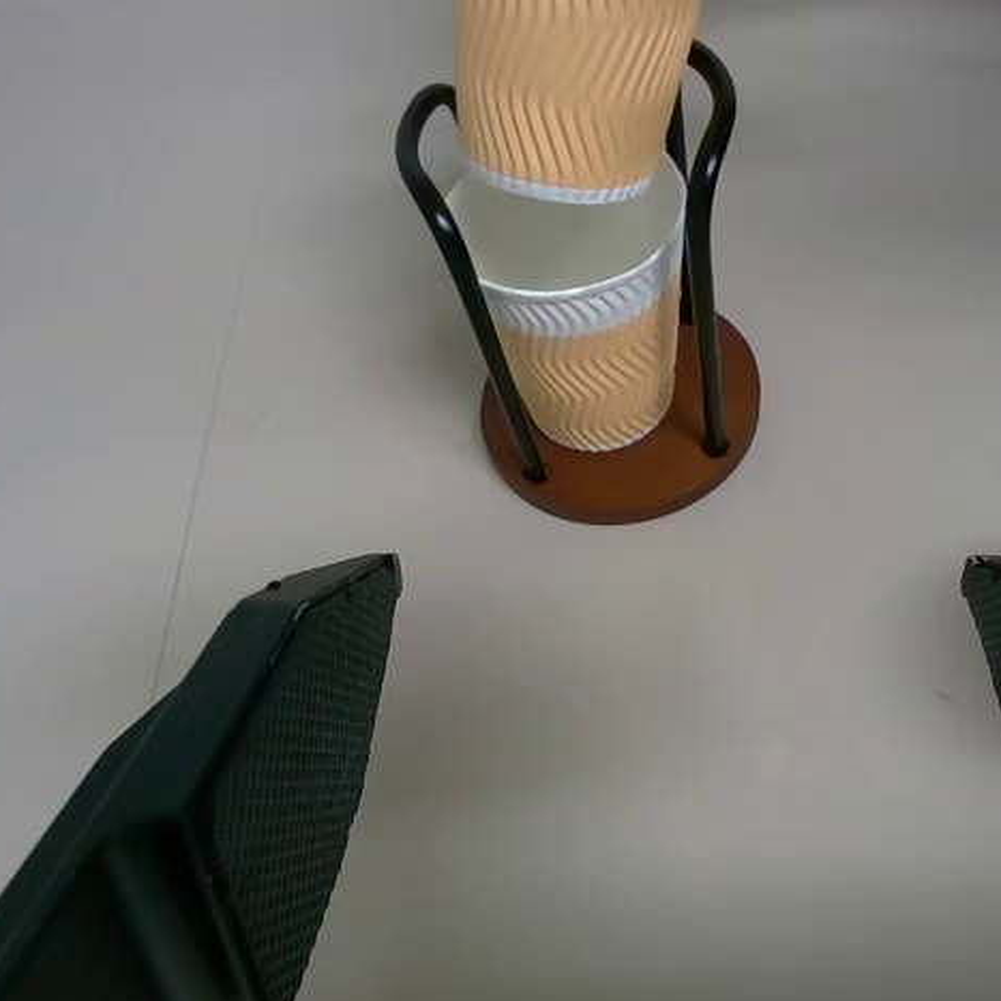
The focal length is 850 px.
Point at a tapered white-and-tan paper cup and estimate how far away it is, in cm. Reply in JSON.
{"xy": [569, 84], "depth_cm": 17.8}
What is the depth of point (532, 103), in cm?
18.2
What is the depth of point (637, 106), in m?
0.186
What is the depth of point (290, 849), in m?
0.070
